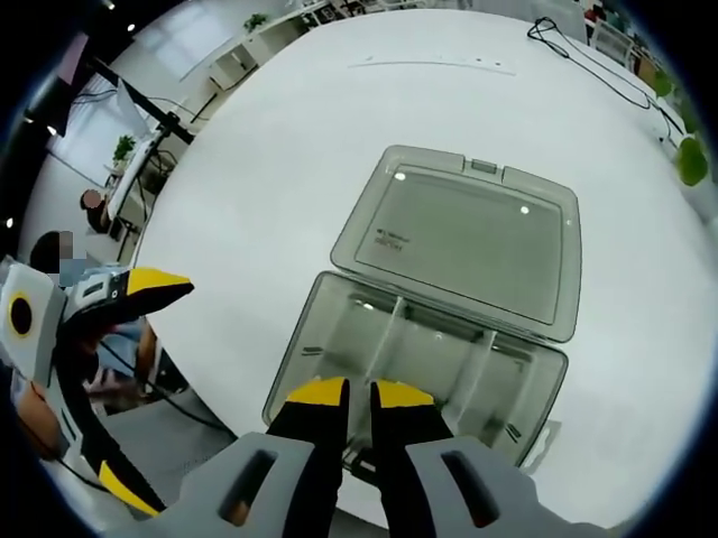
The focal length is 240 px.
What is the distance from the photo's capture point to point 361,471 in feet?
0.350

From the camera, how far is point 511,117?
0.183m

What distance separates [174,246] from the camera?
31.6 cm

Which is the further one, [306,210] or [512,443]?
[306,210]

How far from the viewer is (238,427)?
184 millimetres

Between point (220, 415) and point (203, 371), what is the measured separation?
0.184ft

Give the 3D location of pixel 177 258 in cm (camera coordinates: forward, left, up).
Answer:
(29.9, 29.2, 2.5)

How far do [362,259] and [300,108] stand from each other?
31.1cm

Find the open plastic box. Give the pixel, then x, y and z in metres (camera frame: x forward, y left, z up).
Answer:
(301, 349), at (0.148, 0.039, -0.049)

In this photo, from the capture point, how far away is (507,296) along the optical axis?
0.124 metres

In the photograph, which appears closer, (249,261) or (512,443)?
(512,443)

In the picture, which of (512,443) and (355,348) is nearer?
(512,443)

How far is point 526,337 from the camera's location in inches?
3.85

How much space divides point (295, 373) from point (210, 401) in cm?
15.9

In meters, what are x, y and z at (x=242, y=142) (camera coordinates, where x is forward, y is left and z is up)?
(0.330, 0.203, 0.228)

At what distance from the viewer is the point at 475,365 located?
0.141 m

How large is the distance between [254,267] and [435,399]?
20.7 cm

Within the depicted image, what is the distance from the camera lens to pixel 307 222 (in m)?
0.222
